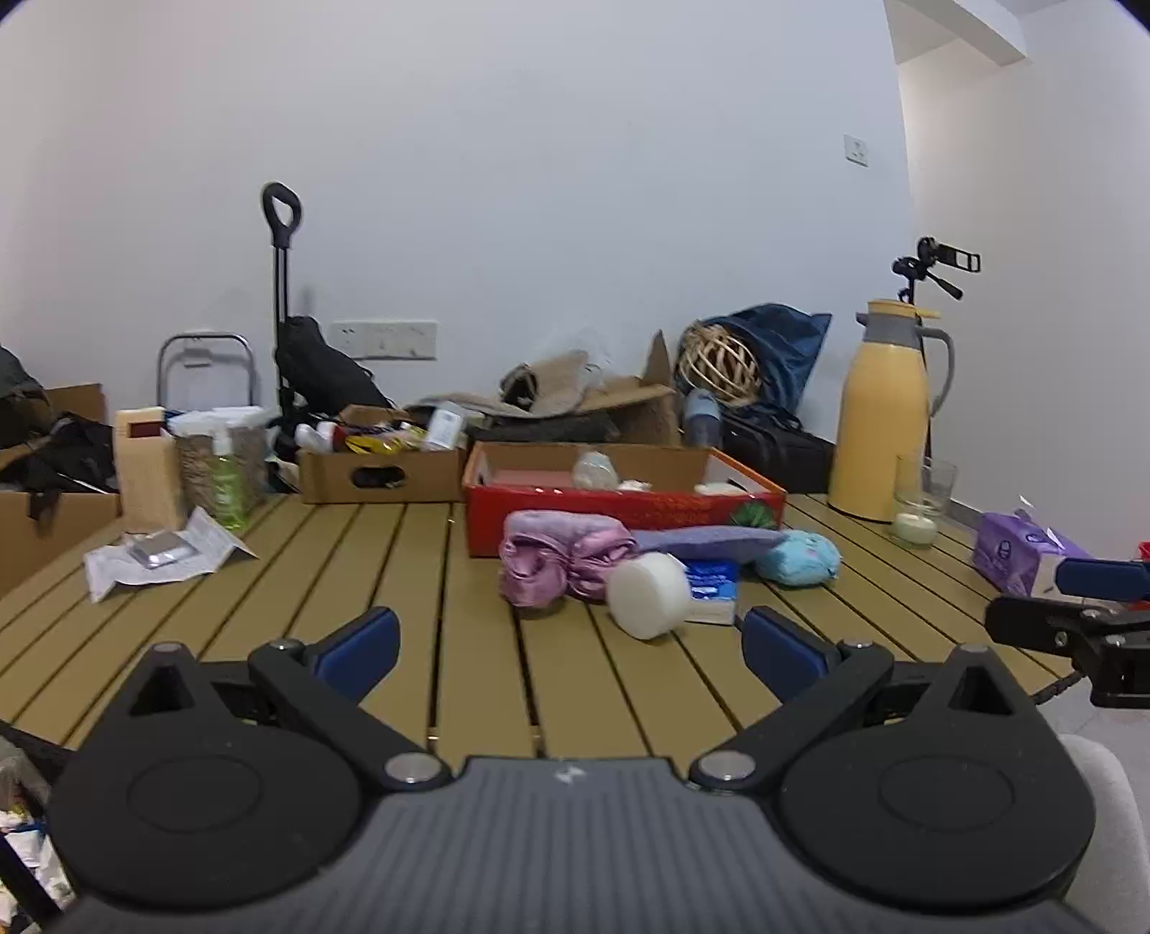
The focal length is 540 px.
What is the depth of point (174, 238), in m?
0.973
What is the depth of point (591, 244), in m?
1.186
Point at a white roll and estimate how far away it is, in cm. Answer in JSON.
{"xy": [648, 591], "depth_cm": 36.6}
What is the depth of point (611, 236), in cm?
118.7
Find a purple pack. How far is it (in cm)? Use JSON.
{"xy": [1015, 556], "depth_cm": 41.2}
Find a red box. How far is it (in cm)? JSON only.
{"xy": [673, 471], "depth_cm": 73.9}
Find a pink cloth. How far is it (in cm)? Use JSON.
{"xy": [553, 552], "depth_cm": 42.3}
